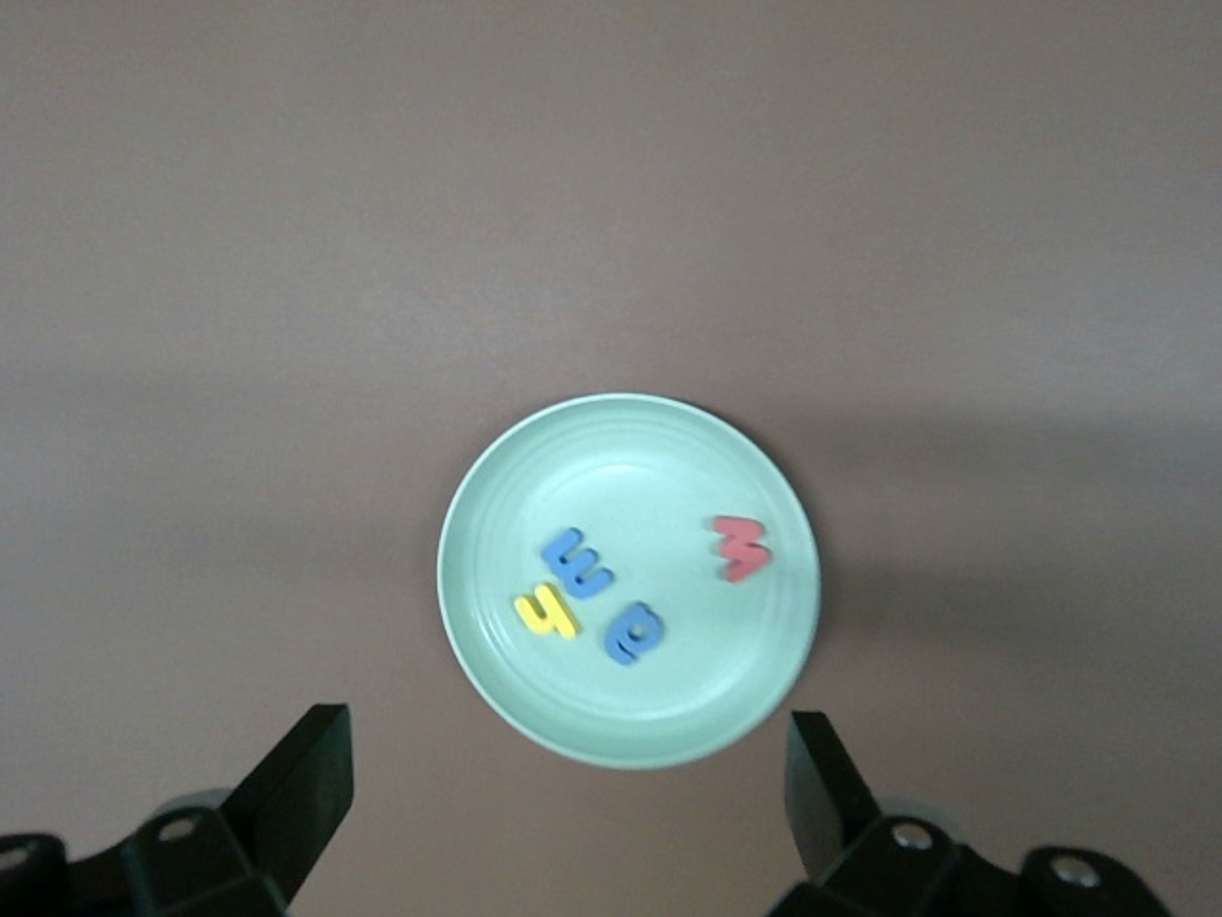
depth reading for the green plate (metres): 0.39
